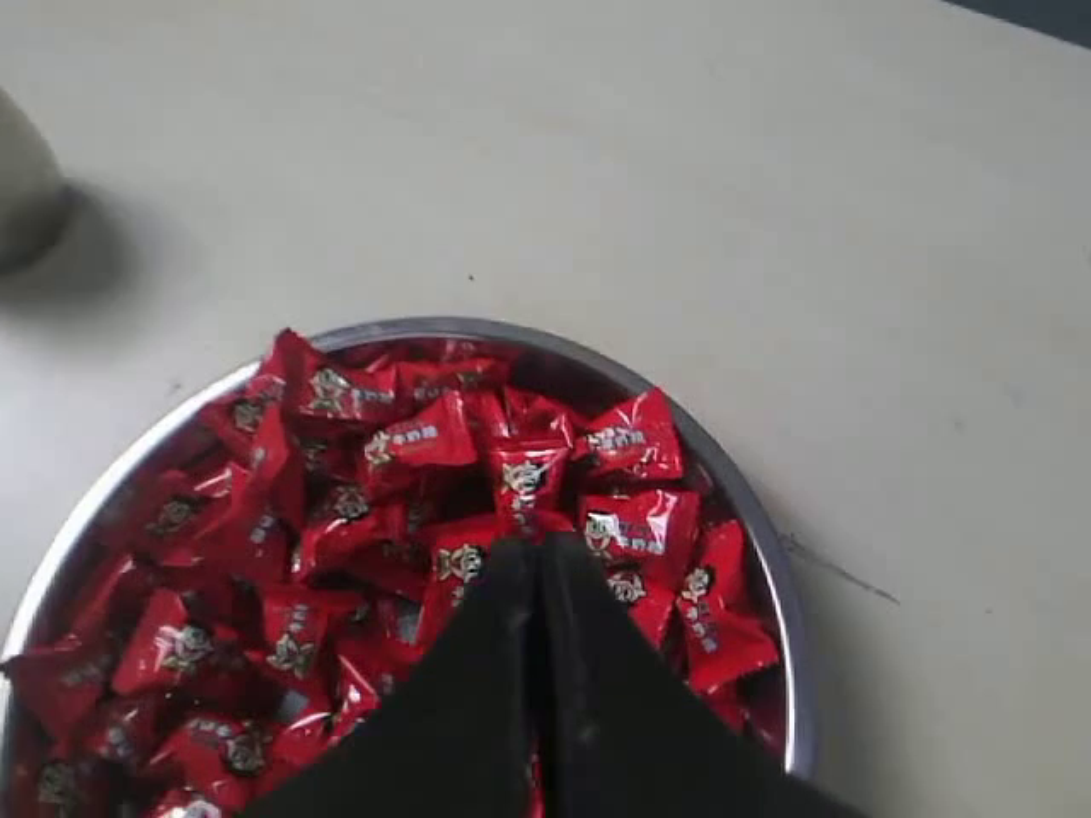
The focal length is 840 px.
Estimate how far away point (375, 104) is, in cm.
40.1
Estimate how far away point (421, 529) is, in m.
0.280
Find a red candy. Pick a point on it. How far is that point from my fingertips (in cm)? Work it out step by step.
Where the fingertips would meet: at (539, 595), depth: about 12.0 cm
Red candy: at (645, 529), depth: about 25.9 cm
Forward = object depth - fingertip depth = 25.9 - 12.0 = 13.9 cm
Right of the fingertips: about 3.2 cm
Down from the fingertips: about 1.6 cm
Distance = sqrt(forward^2 + right^2 + down^2) = sqrt(13.9^2 + 3.2^2 + 1.6^2) = 14.4 cm
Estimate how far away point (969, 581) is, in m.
0.282
